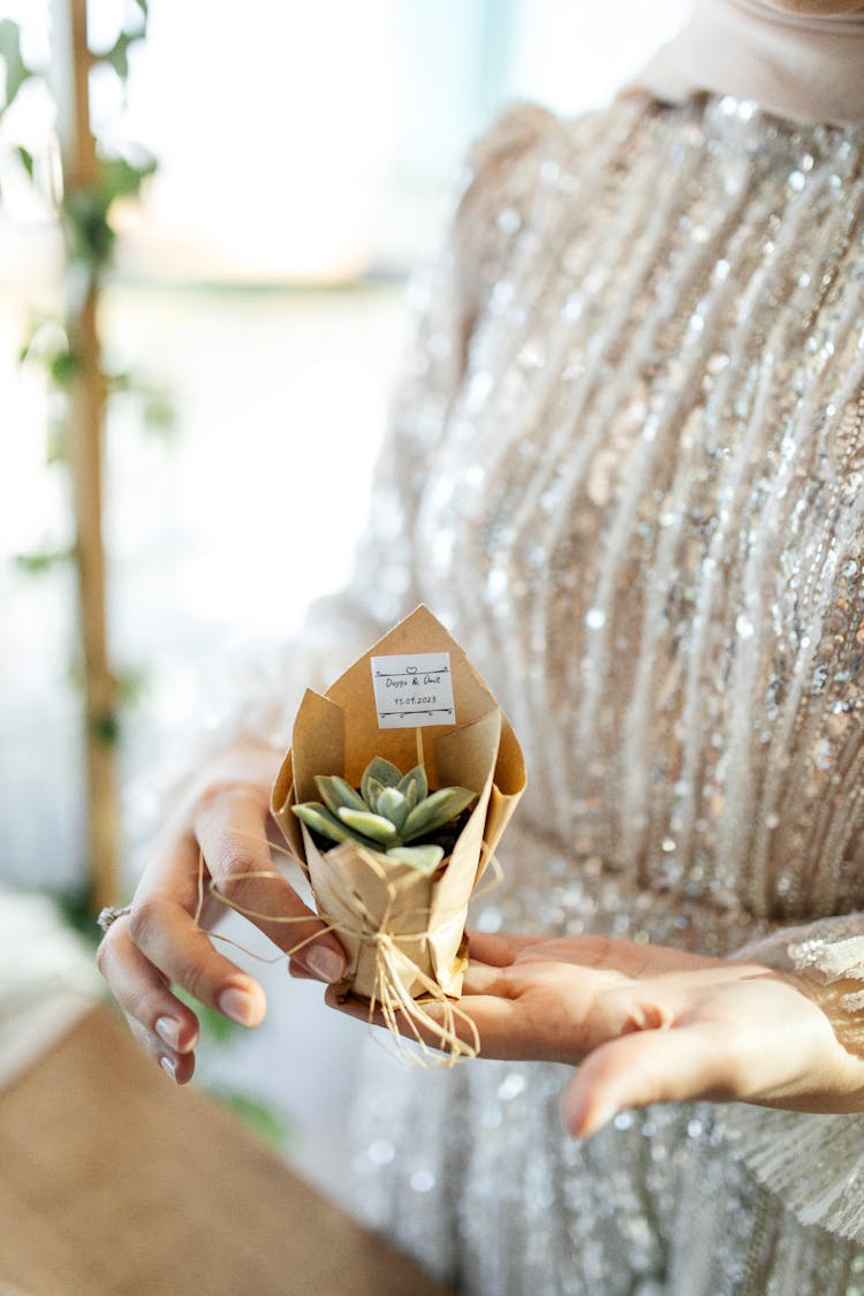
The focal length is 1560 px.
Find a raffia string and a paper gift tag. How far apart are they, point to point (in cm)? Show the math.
Raffia string: at (386, 967), depth ≈ 51.8 cm
Paper gift tag: at (414, 690), depth ≈ 53.8 cm
Offset across the image ≈ 9.2 cm
Depth offset = 53.8 - 51.8 = 2.0 cm
Distance = √(offset across the image² + depth offset²) = √(9.2² + 2.0²) = 9.4 cm
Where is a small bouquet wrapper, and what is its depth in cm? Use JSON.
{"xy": [454, 753], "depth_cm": 54.7}
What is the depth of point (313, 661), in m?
0.727
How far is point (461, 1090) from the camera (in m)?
0.771
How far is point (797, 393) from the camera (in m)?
0.594
